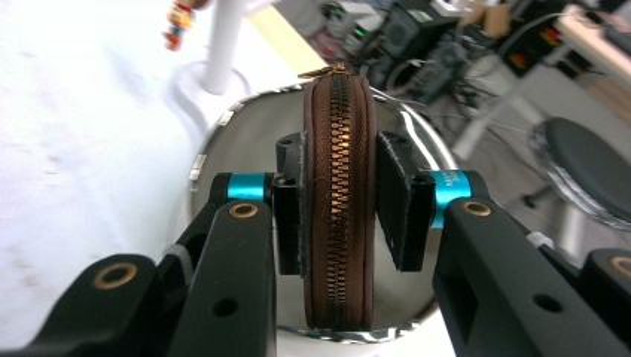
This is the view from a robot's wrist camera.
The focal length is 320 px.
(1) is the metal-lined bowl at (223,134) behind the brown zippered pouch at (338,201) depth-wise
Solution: Yep
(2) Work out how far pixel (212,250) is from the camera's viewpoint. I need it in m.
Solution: 0.062 meters
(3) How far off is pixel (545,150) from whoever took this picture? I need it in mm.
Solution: 747 millimeters
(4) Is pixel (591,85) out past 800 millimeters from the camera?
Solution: Yep
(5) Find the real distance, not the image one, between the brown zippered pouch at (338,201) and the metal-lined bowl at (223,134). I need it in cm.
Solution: 7.9 centimeters
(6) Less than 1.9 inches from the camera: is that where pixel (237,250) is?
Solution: Nope
